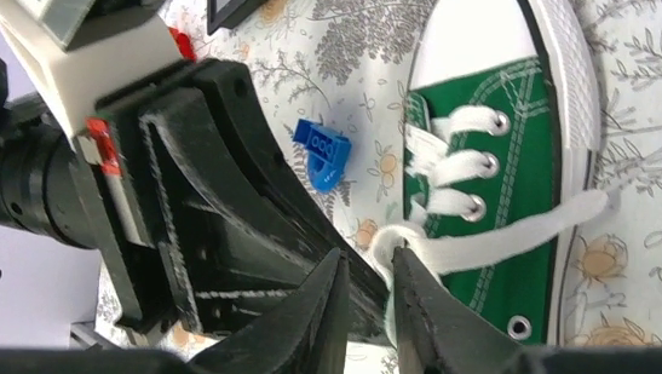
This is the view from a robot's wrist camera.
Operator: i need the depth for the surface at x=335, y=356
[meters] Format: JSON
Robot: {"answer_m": 0.116}
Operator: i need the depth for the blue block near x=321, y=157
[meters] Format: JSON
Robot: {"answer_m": 0.321}
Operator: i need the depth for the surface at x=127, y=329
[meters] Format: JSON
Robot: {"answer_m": 0.207}
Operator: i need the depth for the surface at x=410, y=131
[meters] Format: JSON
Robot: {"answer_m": 0.221}
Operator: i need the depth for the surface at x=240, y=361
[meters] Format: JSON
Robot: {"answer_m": 0.074}
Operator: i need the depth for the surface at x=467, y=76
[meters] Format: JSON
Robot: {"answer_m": 0.210}
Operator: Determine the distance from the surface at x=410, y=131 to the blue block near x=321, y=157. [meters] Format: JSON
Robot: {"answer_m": 0.108}
